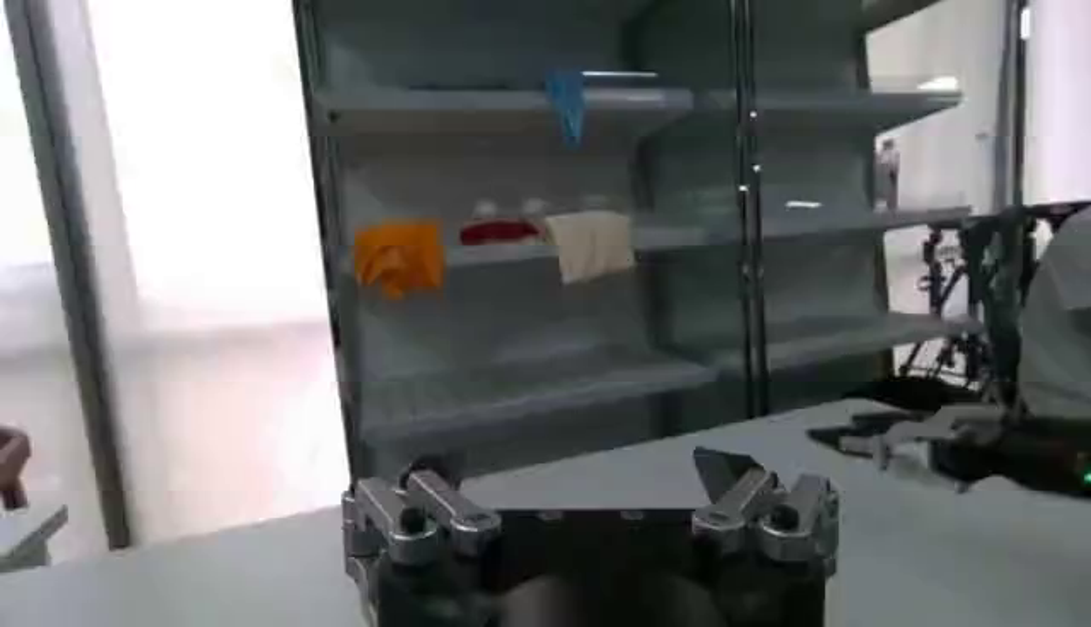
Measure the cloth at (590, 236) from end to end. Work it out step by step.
True span ≈ 15.6 cm
Opposite edges: (586, 211), (597, 277)
Span in the image = √((597 − 586)² + (277 − 211)²) = 67 px
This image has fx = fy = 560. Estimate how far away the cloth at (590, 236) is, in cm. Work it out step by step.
Distance = focal length × true span ÷ span in the image = 560 × 15.6 ÷ 67 = 130.4 cm
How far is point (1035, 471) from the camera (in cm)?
35.0
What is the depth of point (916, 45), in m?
2.02
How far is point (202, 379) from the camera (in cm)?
163.1
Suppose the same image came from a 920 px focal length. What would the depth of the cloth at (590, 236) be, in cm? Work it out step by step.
Distance = focal length × true span ÷ span in the image = 920 × 15.6 ÷ 67 = 214.2 cm
